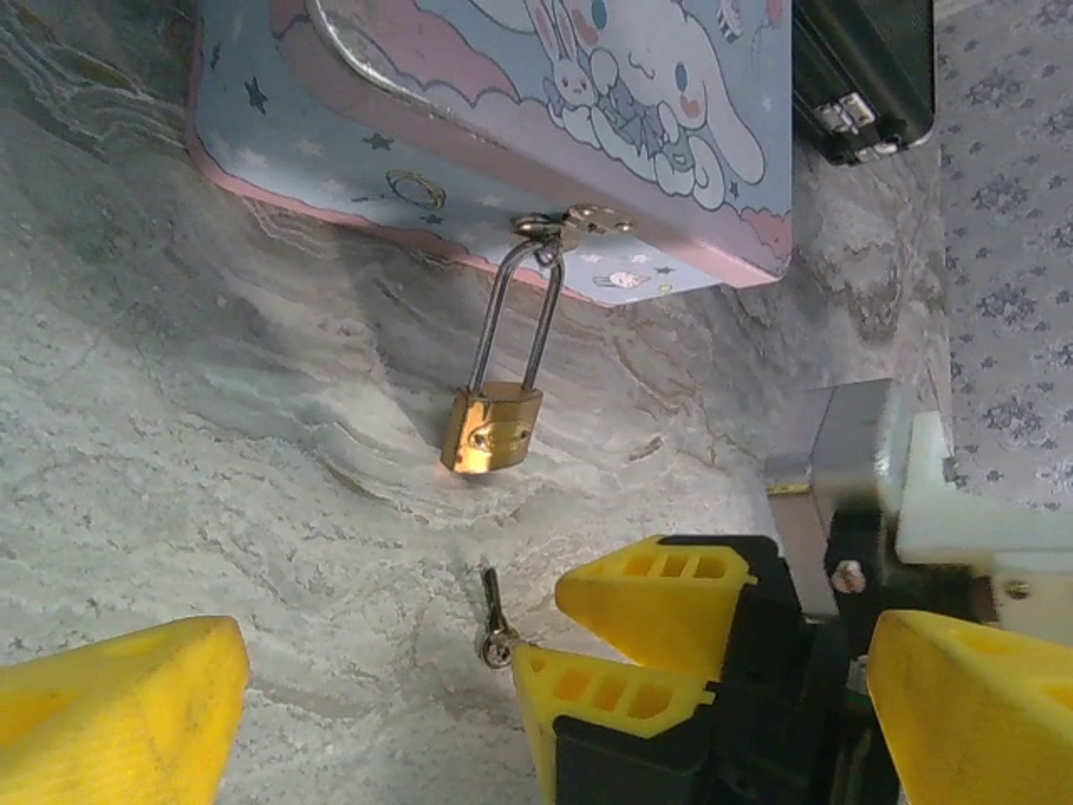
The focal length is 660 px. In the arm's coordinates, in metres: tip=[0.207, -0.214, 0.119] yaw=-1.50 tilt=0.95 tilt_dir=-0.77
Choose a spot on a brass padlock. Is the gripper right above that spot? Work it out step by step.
Brass padlock: pixel (492, 431)
Spot straight below the gripper: (255, 577)
Gap right in the image ≈ 0.062 m
Gap up in the image ≈ 0.040 m
Image right, in the arm's axes = (cos(yaw), sin(yaw)) = (cos(-1.50), sin(-1.50)) = (0.071, -0.997)
Image up, in the arm's axes = (-sin(yaw), cos(yaw)) = (0.997, 0.071)
Move = gap right * image right + gap up * image up = 0.062 * (0.071, -0.997) + 0.040 * (0.997, 0.071) = (0.044, -0.059) m
Target = tip + move = (0.207, -0.214) + (0.044, -0.059) = (0.251, -0.273) m
Distance to move = sqrt(0.044^2 + (-0.059)^2) = 0.074 m
Lined up (within 0.02 m)? 0.074 >= 0.02, so no
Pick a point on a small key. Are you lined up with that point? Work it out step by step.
Small key: pixel (492, 618)
Spot straight below the gripper: (255, 577)
Gap right in the image ≈ 0.079 m
Gap up in the image ≈ -0.021 m
Image right, in the arm's axes = (cos(yaw), sin(yaw)) = (cos(-1.50), sin(-1.50)) = (0.071, -0.997)
Image up, in the arm's axes = (-sin(yaw), cos(yaw)) = (0.997, 0.071)
Move = gap right * image right + gap up * image up = 0.079 * (0.071, -0.997) + (-0.021) * (0.997, 0.071) = (-0.015, -0.080) m
Target = tip + move = (0.207, -0.214) + (-0.015, -0.080) = (0.192, -0.294) m
Distance to move = sqrt((-0.015)^2 + (-0.080)^2) = 0.081 m
Lined up (within 0.02 m)? 0.081 >= 0.02, so no
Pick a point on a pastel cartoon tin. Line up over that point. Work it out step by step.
Pastel cartoon tin: pixel (505, 101)
Spot straight below the gripper: (255, 577)
Gap right in the image ≈ 0.014 m
Gap up in the image ≈ 0.101 m
Image right, in the arm's axes = (cos(yaw), sin(yaw)) = (cos(-1.50), sin(-1.50)) = (0.071, -0.997)
Image up, in the arm's axes = (-sin(yaw), cos(yaw)) = (0.997, 0.071)
Move = gap right * image right + gap up * image up = 0.014 * (0.071, -0.997) + 0.101 * (0.997, 0.071) = (0.102, -0.007) m
Target = tip + move = (0.207, -0.214) + (0.102, -0.007) = (0.309, -0.221) m
Distance to move = sqrt(0.102^2 + (-0.007)^2) = 0.102 m
Lined up to begin with (within 0.02 m)? 0.102 >= 0.02, so no
